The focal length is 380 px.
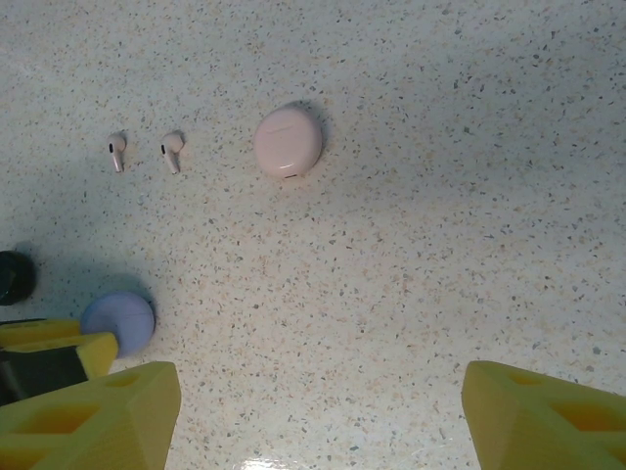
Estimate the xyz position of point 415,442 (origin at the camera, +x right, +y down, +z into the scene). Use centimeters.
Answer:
(6.0, 12.1, 22.6)

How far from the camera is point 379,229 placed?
0.249 metres

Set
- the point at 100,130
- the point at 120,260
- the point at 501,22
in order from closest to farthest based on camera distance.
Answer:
the point at 501,22
the point at 120,260
the point at 100,130

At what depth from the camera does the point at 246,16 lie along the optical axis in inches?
12.00

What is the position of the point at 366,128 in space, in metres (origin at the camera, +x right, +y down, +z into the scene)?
(0.035, -0.075, 0.261)

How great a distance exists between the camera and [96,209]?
33.2cm

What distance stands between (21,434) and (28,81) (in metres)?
0.445

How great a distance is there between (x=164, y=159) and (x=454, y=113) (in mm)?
224

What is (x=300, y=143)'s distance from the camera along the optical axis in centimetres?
25.4

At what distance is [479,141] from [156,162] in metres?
0.246

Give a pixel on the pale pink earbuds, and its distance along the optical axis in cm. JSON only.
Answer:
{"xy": [172, 151], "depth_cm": 30.4}

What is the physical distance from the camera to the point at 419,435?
22.6cm

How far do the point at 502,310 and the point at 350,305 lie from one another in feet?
0.295

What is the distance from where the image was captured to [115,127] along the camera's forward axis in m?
0.337

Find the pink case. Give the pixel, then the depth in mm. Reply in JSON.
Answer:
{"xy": [288, 141], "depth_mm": 256}

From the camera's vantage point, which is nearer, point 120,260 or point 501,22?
point 501,22

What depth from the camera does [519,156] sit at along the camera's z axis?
0.227 meters

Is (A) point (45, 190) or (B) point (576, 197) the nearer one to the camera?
(B) point (576, 197)

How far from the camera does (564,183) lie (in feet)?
0.714
